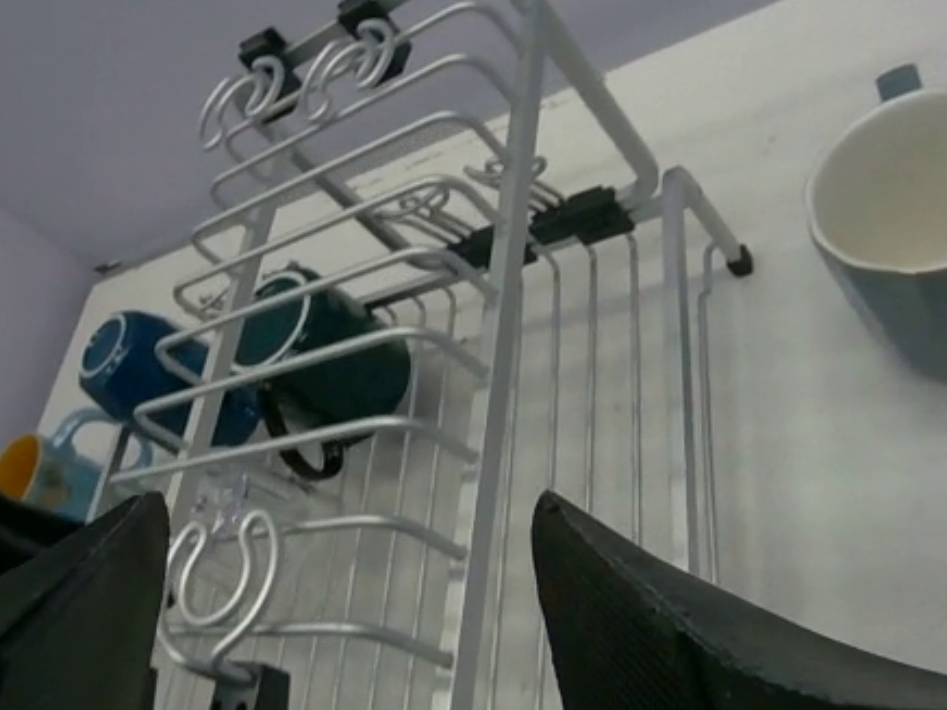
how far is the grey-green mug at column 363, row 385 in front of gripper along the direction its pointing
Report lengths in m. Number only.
0.235

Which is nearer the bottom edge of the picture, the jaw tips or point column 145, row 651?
point column 145, row 651

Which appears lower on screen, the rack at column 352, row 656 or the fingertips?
the rack at column 352, row 656

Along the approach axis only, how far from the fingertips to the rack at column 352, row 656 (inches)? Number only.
4.6

